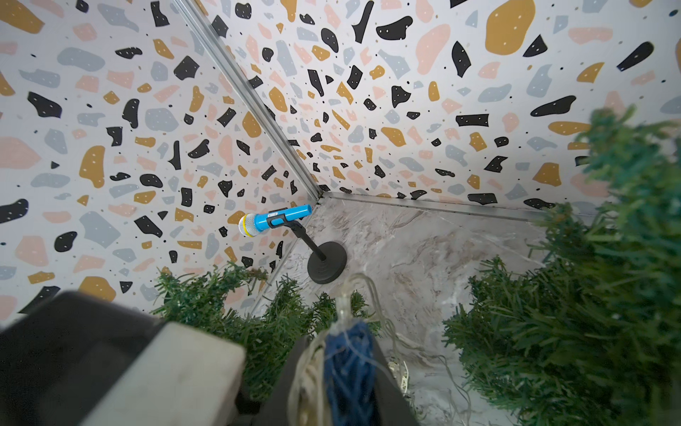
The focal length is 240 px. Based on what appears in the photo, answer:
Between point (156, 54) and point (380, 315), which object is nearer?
point (380, 315)

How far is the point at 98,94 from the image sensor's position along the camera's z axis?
46.2cm

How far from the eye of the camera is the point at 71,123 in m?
0.442

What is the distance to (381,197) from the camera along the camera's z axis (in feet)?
2.315

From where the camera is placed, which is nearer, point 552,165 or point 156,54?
point 552,165

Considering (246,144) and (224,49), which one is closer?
(224,49)

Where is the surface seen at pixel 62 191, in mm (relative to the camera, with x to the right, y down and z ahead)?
(-507, -34, 443)

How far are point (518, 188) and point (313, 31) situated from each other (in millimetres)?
498

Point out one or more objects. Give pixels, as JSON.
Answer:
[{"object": "string light", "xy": [343, 306]}]

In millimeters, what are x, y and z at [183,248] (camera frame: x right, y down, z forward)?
(-381, 87, 599)

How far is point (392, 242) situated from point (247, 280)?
442 millimetres

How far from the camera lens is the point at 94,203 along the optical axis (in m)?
0.474

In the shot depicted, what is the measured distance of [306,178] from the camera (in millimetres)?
835

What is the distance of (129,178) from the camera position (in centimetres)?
50.9

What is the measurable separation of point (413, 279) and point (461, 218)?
0.573 ft

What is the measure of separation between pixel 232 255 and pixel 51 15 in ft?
1.798

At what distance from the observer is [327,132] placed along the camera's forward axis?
2.103 feet

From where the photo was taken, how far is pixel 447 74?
0.398 meters
